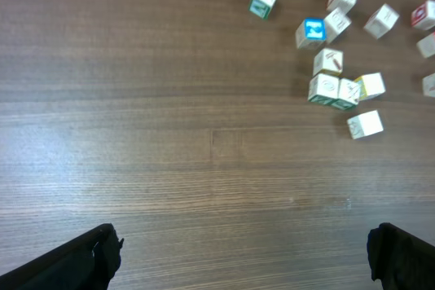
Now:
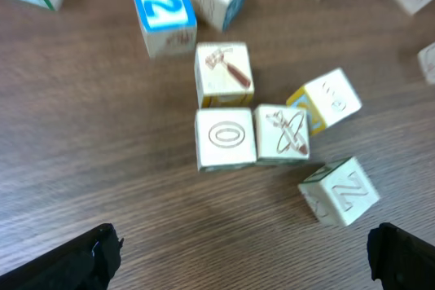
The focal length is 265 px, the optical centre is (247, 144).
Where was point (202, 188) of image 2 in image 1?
[307, 108]
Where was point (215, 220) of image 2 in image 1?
[309, 122]
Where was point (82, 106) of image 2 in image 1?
[268, 61]
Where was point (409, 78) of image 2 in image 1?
[414, 90]
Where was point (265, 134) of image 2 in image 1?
[342, 90]
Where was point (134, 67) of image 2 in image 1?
[290, 50]
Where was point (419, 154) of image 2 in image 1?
[409, 127]
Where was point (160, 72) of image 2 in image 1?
[300, 55]
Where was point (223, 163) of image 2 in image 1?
[324, 95]
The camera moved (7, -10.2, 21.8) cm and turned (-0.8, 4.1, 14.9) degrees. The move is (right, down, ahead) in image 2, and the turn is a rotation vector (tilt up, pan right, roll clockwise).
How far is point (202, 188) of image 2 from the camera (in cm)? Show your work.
Match in image 1: (307, 108)
Lens distortion: small
With the camera's turn undone = (307, 108) rotated by (0.8, -4.1, -14.9) degrees = (276, 93)
Parallax in y = 93 - 188 = -95 px
Pixels from centre = 93 - 144 = -51 px
Depth = (focal length * move down - pixels from centre * move ahead) / parallax = (265 * (-10.2) - (-51) * 21.8) / (-95) = (-2703 - (-1111.8)) / (-95) = -1591.2 / (-95) = 16.7 cm
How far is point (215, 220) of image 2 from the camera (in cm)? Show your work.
Match in image 1: (309, 122)
Lens distortion: small
With the camera's turn undone = (309, 122) rotated by (0.8, -4.1, -14.9) degrees = (282, 106)
Parallax in y = 106 - 220 = -114 px
Pixels from centre = 106 - 144 = -38 px
Depth = (focal length * move down - pixels from centre * move ahead) / parallax = (265 * (-10.2) - (-38) * 21.8) / (-114) = (-2703 - (-828.4)) / (-114) = -1874.6 / (-114) = 16.4 cm
